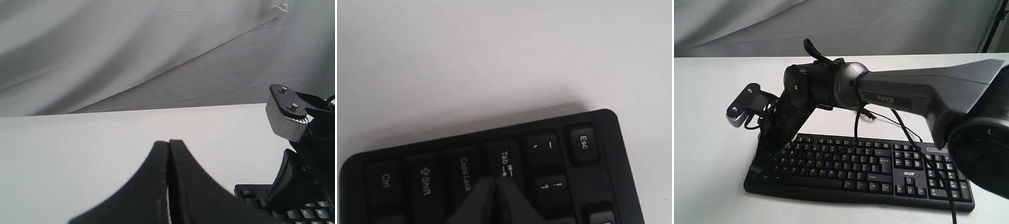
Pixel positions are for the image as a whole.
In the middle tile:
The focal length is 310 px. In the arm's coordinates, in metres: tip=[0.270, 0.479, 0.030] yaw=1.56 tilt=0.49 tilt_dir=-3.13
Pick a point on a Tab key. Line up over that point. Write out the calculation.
Tab key: pixel (505, 160)
Going straight down, the gripper lands at: (493, 202)
Offset right in the picture ~ 0.005 m
Offset up in the picture ~ 0.022 m
Picture right, in the arm's axes = (cos(yaw), sin(yaw)) = (cos(1.56), sin(1.56)) = (0.011, 1.000)
Picture up, in the arm's axes = (-sin(yaw), cos(yaw)) = (-1.000, 0.011)
Move = offset right * picture right + offset up * picture up = 0.005 * (0.011, 1.000) + 0.022 * (-1.000, 0.011) = (-0.022, 0.005) m
Goal = tip + move = (0.270, 0.479) + (-0.022, 0.005) = (0.248, 0.484) m
Length of the move = sqrt((-0.022)**2 + 0.005**2) = 0.023 m
Already lined up (within 0.02 m)? 0.023 >= 0.02, so no
